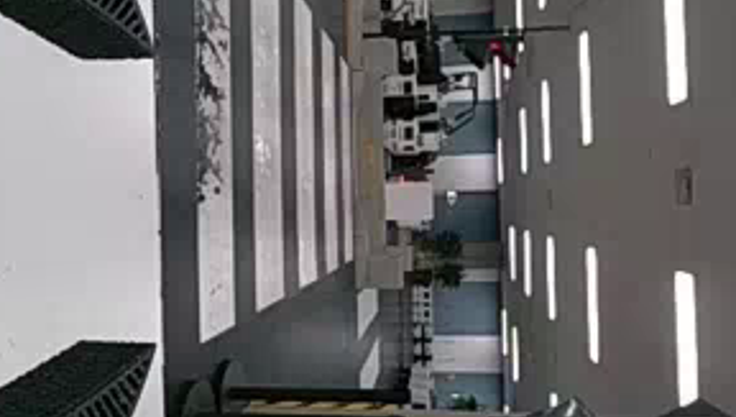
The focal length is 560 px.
Operator: If I'm looking through this camera, how far away is the spot at pixel [617, 226]? Give it in meters. Format: JSON
Robot: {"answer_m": 5.29}
Operator: Depth of the spot at pixel [106, 221] from the viewer? Give it in meters. Format: JSON
Robot: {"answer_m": 0.51}
Operator: The spot at pixel [520, 93] to the spot at pixel [637, 39], how far? Give it in meters. Format: JSON
Robot: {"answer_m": 6.38}
Operator: Range to the spot at pixel [520, 93]? Give it in meters. Format: JSON
Robot: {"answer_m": 10.94}
Operator: What is the Euclidean distance between the spot at pixel [617, 226] and the spot at pixel [727, 167]? Give it in meters. Format: JSON
Robot: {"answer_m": 2.08}
Operator: Which is closer to the camera if you compare the spot at pixel [479, 144] and the spot at pixel [727, 167]? Format: JSON
Robot: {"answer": "spot at pixel [727, 167]"}
Operator: What's the z-distance of the spot at pixel [637, 39] from the camera? Give it in meters. Format: JSON
Robot: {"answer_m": 4.67}
